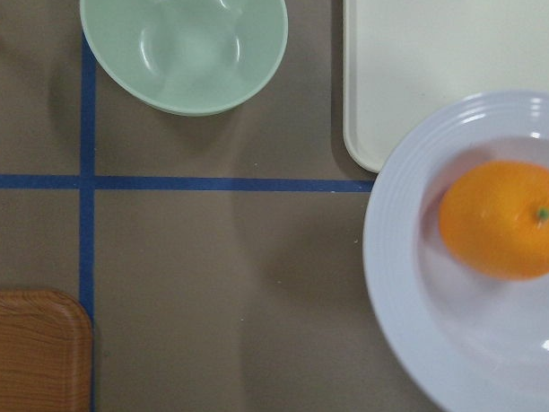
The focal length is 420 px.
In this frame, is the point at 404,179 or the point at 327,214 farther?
the point at 327,214

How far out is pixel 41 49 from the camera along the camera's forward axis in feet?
1.01

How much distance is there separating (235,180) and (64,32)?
0.17 m

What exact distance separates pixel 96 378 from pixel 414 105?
33.5 centimetres

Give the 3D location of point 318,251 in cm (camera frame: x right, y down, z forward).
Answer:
(3.6, 3.8, 34.3)

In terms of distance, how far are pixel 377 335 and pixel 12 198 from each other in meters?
0.30

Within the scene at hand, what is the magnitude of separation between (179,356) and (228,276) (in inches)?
2.70

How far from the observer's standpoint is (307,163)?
346 mm

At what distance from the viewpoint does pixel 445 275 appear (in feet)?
0.82

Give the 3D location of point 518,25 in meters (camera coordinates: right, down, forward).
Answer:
(0.234, -0.173, 0.398)

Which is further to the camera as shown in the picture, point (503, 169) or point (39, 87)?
point (39, 87)

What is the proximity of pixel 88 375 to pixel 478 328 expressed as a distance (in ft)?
0.85

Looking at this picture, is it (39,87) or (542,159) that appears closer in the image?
(542,159)

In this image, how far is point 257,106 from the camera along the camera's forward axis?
340 mm

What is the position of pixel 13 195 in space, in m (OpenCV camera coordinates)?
(-0.186, -0.008, 0.296)

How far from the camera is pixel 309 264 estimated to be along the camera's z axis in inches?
13.39

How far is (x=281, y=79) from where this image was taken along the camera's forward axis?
346 millimetres

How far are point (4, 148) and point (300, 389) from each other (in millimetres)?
285

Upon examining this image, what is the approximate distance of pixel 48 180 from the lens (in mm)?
302

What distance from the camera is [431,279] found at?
247 mm

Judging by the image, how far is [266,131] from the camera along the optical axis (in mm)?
341
